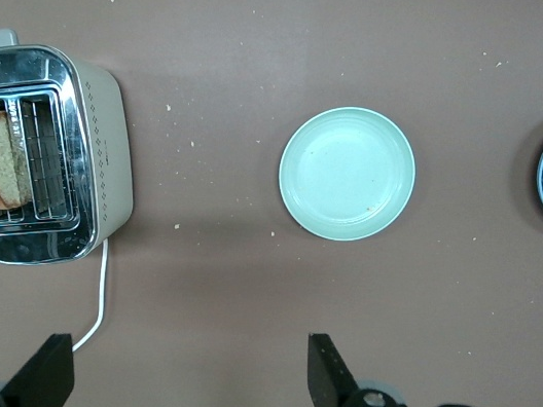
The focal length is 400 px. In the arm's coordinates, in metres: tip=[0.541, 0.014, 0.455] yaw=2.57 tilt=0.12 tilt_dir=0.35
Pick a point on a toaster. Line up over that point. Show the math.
Toaster: at (106, 161)
Going straight down, the gripper lands at: (232, 177)
Gap right in the picture ~ -0.152 m
Gap up in the picture ~ 0.039 m
Picture right, in the arm's axes = (cos(yaw), sin(yaw)) = (cos(2.57), sin(2.57)) = (-0.841, 0.541)
Picture up, in the arm's axes = (-sin(yaw), cos(yaw)) = (-0.541, -0.841)
Move = gap right * picture right + gap up * picture up = -0.152 * (-0.841, 0.541) + 0.039 * (-0.541, -0.841) = (0.107, -0.115) m
Target = tip + move = (0.541, 0.014) + (0.107, -0.115) = (0.648, -0.101) m
Length of the move = sqrt(0.107**2 + (-0.115)**2) = 0.157 m
Lined up before the move (within 0.02 m)? 0.157 >= 0.02, so no
